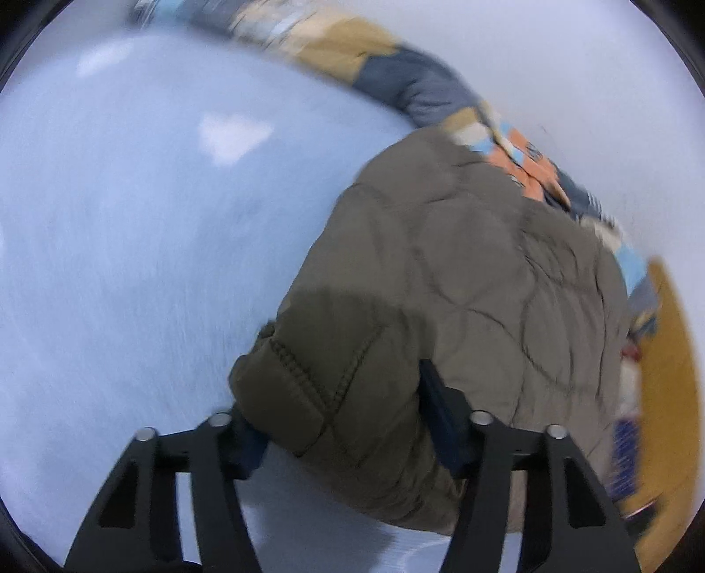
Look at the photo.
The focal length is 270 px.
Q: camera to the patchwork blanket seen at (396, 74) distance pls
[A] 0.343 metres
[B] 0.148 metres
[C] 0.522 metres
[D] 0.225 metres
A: [A]
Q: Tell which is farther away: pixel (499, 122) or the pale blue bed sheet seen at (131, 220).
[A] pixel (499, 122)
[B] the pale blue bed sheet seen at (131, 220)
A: [A]
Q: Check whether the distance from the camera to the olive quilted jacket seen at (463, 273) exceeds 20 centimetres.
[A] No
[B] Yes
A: [A]
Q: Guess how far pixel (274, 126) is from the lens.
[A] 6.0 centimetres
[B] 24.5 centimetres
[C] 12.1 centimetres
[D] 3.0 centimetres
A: [B]
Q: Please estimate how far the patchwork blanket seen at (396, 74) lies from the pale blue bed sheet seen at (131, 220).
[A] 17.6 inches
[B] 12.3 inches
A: [A]
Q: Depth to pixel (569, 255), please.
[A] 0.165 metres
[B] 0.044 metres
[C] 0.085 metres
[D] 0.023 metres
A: [A]
